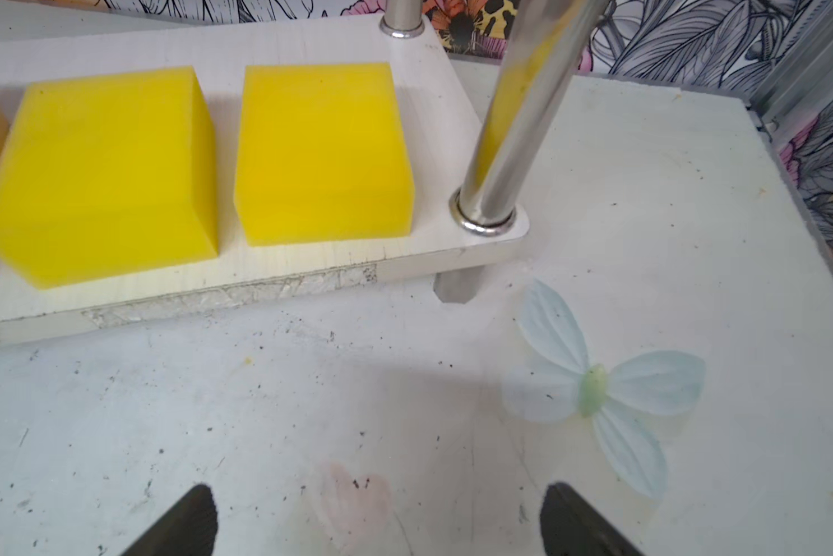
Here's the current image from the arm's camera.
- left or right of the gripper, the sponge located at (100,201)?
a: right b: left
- b
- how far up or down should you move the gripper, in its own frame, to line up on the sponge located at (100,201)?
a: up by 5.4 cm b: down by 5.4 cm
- a
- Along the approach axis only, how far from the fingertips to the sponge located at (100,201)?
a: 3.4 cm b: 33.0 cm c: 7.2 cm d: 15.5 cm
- c
